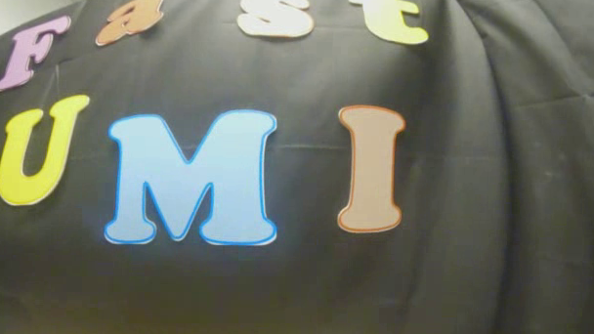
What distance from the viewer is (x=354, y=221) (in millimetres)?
614

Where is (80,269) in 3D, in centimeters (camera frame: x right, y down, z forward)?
(-47.7, 22.4, 56.1)

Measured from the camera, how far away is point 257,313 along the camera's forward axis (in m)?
0.58

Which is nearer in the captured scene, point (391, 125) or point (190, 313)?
point (190, 313)

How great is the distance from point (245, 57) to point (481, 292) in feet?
2.49

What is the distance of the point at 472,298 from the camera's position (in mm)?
589

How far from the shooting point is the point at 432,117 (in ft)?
2.21

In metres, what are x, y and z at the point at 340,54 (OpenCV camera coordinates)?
(0.101, -0.290, 0.676)

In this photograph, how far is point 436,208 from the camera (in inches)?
25.10

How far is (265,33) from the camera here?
2.213 ft

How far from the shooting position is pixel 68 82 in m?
0.68

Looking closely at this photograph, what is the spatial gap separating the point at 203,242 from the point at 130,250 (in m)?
0.16

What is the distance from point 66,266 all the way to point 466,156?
934 millimetres

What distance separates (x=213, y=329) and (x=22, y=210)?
579 millimetres

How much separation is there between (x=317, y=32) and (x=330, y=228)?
0.49 meters

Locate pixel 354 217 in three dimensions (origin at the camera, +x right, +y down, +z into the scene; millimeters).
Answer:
(112, 105, 614)

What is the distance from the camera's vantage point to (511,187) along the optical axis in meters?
0.62

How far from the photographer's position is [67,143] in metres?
0.62

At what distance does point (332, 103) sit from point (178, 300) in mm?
552

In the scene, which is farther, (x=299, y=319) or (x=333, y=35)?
(x=333, y=35)
